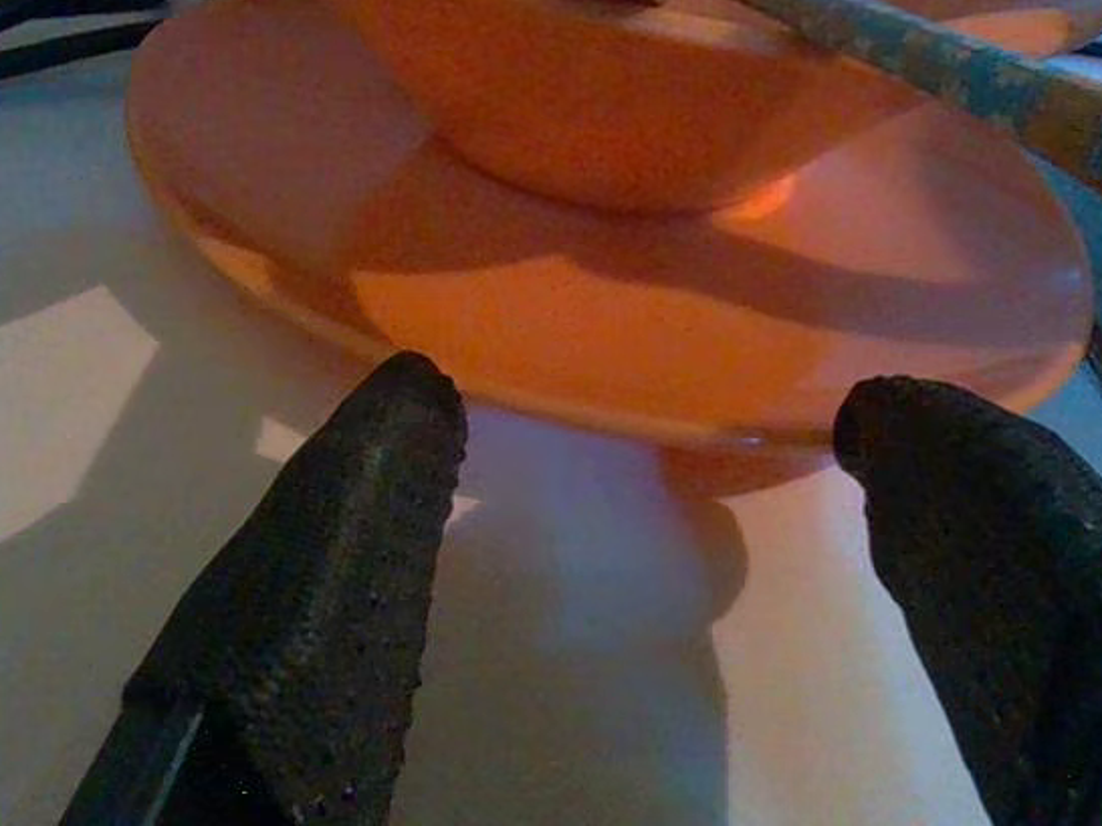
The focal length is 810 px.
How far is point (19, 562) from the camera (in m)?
0.10
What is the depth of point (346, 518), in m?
0.07
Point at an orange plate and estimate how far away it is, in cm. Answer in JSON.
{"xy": [917, 251], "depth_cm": 17.4}
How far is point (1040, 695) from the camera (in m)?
0.06
